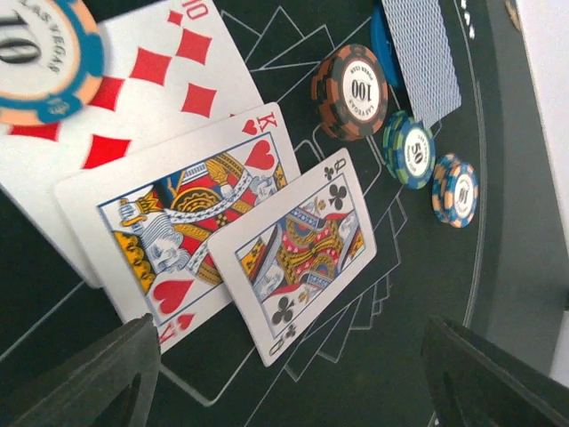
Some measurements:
What advance is still needed to bring the fingertips level with the card located at (285, 260)? No need to be exact. 5 centimeters
